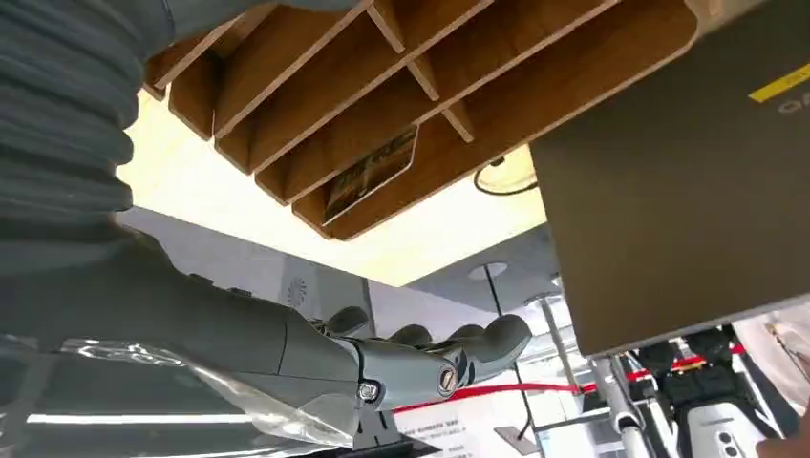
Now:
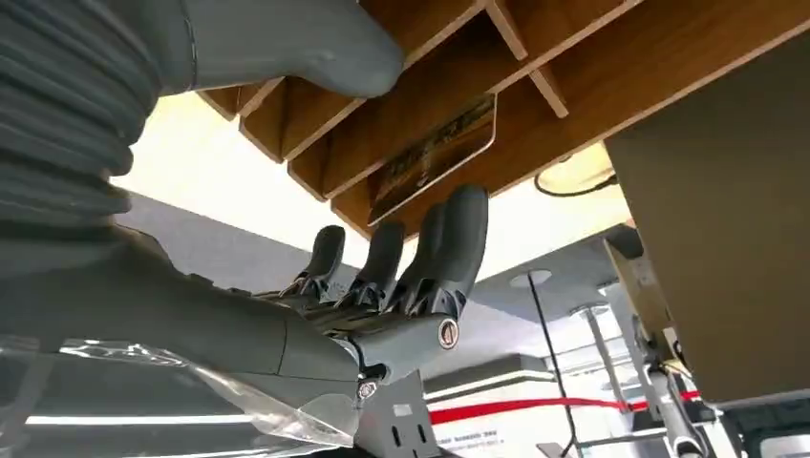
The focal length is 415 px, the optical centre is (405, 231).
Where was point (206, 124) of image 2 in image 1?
[175, 134]
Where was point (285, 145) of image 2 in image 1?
[252, 160]
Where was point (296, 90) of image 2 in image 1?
[262, 116]
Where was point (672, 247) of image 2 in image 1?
[573, 239]
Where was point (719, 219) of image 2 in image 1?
[607, 216]
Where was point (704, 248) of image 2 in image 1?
[594, 239]
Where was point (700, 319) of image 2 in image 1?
[586, 294]
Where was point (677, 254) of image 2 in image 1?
[576, 244]
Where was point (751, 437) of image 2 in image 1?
[680, 409]
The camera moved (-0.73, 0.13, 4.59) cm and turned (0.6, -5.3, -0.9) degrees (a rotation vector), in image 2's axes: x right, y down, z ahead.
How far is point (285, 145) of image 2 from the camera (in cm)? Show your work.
In image 1: (252, 160)
Lens distortion: small
Without the rotation = (252, 160) rotated by (-0.6, 5.3, 0.9) degrees = (296, 164)
Shift in y = 164 - 145 = 19 px
Pixels from centre = 164 - 231 = -67 px
Depth = (focal length * move down - pixels from centre * move ahead) / shift = (415 * 0.13 - (-67) * 4.59) / 19 = (53.95 - (-307.53)) / 19 = 361.48 / 19 = 19.0 cm
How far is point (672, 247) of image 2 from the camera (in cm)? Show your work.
In image 1: (573, 239)
Lens distortion: small
Without the rotation = (573, 239) rotated by (-0.6, 5.3, 0.9) degrees = (619, 247)
Shift in x = 619 - 672 = -53 px
Pixels from centre = 619 - 405 = 214 px
Depth = (focal length * move right - pixels from centre * move ahead) / shift = (415 * (-0.73) - 214 * 4.59) / (-53) = (-302.95 - 982.26) / (-53) = -1285.21 / (-53) = 24.2 cm
